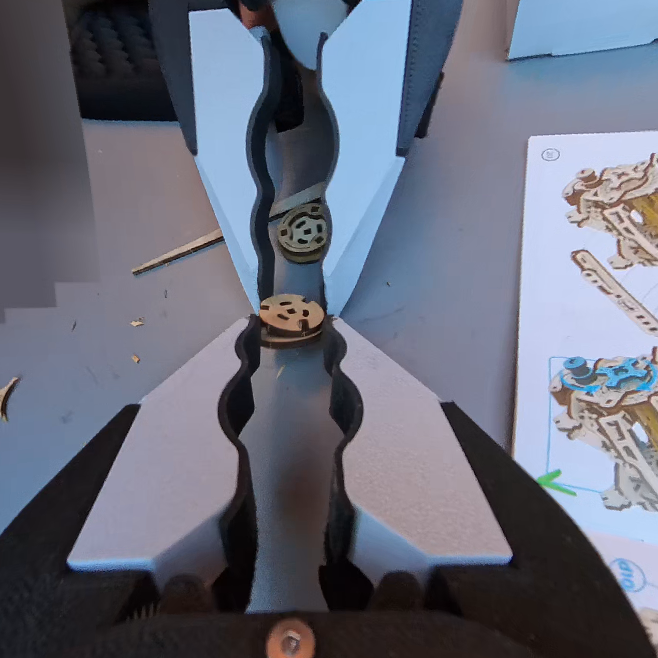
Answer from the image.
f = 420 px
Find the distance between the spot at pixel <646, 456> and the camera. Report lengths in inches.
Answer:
4.9 inches
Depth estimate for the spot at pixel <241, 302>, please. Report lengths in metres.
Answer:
0.183 metres
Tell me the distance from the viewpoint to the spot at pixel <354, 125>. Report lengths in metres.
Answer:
0.136 metres
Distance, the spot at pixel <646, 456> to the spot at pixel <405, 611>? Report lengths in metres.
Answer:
0.107 metres
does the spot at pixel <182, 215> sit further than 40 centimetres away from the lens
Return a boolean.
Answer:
false
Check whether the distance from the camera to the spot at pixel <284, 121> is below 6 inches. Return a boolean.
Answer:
false
